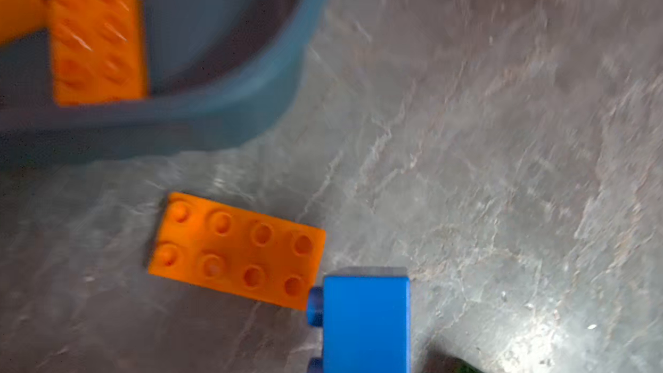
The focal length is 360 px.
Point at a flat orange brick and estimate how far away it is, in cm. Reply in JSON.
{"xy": [238, 250], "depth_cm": 14.4}
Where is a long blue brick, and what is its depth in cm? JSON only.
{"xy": [365, 345], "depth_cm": 7.9}
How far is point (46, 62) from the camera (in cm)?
15.1
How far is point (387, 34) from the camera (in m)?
0.172
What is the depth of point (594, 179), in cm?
17.5
